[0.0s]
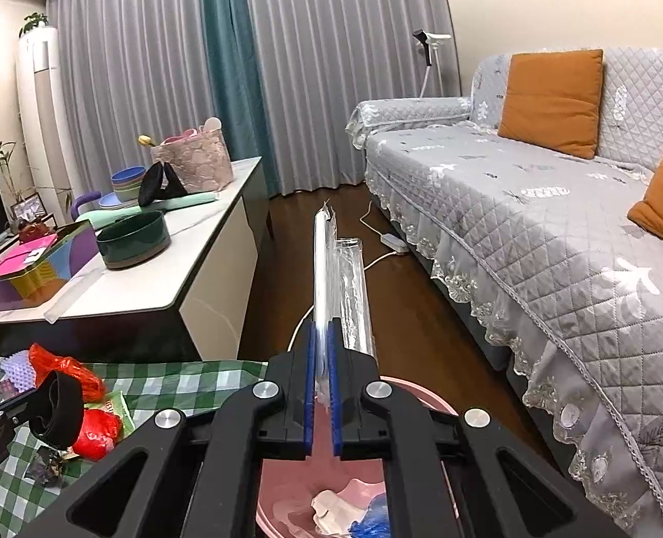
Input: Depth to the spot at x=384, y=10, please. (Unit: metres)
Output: Somewhere near 1.61 m.
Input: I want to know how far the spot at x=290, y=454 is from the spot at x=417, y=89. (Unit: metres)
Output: It comes to 2.34 m.
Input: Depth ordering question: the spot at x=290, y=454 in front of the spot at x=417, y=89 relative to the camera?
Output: Yes.
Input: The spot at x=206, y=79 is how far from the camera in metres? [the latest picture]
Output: Roughly 1.71 m.
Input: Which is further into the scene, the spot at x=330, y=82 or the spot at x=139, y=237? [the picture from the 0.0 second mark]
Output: The spot at x=330, y=82 is farther.
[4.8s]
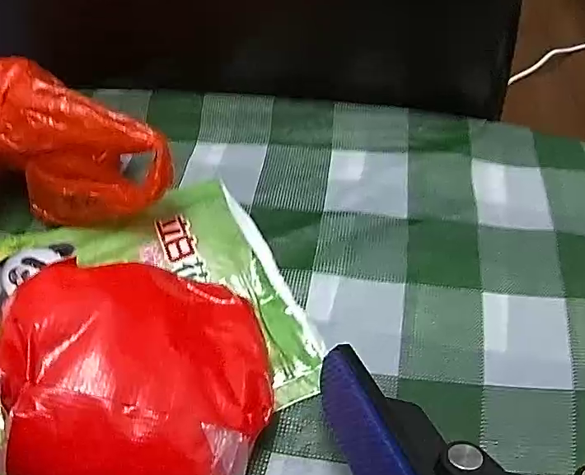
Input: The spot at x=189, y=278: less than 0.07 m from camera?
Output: No.
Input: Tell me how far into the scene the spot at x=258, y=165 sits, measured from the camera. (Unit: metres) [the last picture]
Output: Approximately 0.20 m.
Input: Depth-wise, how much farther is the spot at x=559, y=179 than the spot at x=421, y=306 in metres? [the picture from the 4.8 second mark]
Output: 0.03 m farther.
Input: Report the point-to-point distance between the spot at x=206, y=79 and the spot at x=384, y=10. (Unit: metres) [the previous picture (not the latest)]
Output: I'd say 1.31 m.
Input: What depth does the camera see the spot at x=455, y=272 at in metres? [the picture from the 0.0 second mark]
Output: Estimated at 0.72 m.
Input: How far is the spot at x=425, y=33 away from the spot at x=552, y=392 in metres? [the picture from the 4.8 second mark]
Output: About 0.13 m, straight-line.
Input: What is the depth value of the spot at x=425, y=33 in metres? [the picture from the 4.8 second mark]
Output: That's 0.18 m.
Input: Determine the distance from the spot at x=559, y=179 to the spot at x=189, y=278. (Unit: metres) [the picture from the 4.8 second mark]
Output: roughly 0.15 m
